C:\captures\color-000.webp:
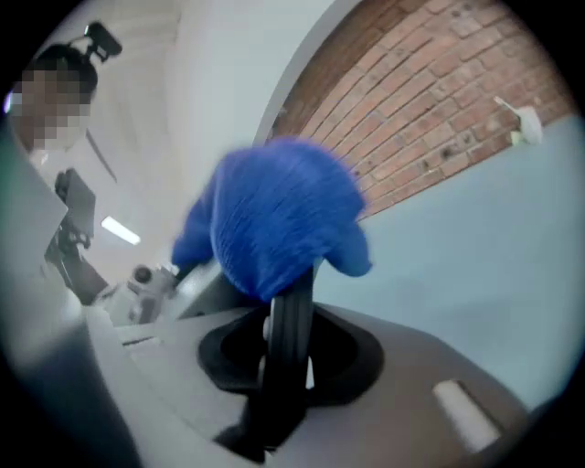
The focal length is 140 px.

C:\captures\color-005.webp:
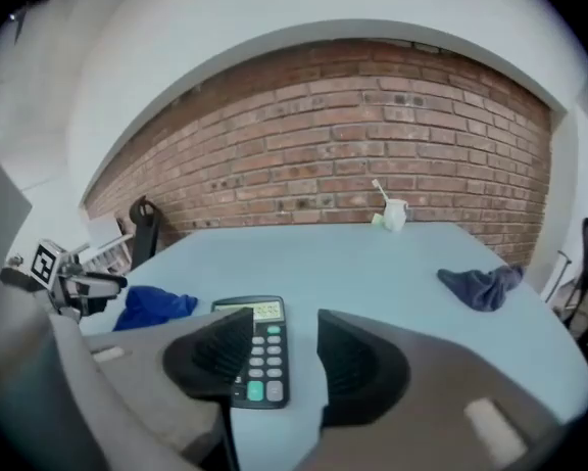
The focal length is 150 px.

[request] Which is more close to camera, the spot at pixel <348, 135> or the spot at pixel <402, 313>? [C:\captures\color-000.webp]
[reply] the spot at pixel <402, 313>
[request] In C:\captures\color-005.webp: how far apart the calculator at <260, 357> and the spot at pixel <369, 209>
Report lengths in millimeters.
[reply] 559 mm
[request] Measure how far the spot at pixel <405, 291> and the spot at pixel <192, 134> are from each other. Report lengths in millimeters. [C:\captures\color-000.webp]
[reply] 1667 mm
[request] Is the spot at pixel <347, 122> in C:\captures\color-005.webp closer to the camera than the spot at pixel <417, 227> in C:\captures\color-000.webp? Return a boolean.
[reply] false
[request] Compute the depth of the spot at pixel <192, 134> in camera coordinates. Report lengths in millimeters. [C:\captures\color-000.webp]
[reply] 929 mm
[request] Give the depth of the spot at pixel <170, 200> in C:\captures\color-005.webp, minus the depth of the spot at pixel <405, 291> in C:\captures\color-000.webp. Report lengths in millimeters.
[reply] 529 mm
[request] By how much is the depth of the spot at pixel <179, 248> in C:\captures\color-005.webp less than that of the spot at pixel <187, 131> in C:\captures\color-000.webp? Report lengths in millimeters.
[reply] 386 mm
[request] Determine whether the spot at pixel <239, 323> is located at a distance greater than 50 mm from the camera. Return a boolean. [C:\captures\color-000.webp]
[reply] true
